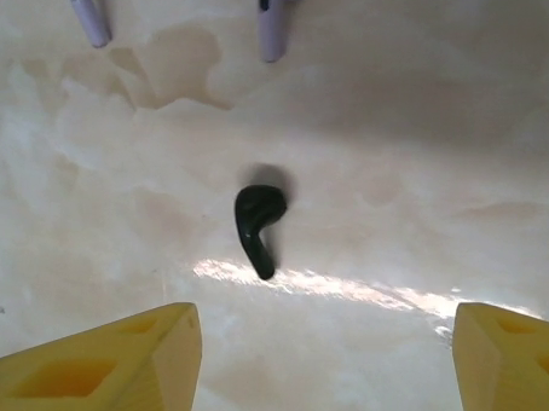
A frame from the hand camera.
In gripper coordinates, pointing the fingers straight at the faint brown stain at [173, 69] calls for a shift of 4.9 cm left and 2.8 cm up.
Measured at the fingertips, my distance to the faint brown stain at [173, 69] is 9.9 cm.
